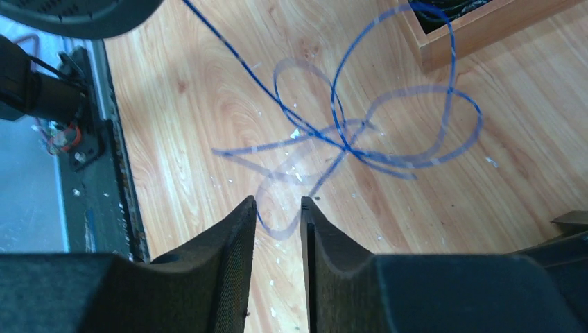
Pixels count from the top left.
Prompt: How far forward of the tool tip is the wooden tray seen at <503, 16>, along the tool axis?
a: 107.6 centimetres
b: 51.3 centimetres
c: 24.5 centimetres
d: 11.7 centimetres
Response: d

Prompt: Camera view: the wooden tray seen at <503, 16> left or right of the gripper?
a: left
b: right
Response: b

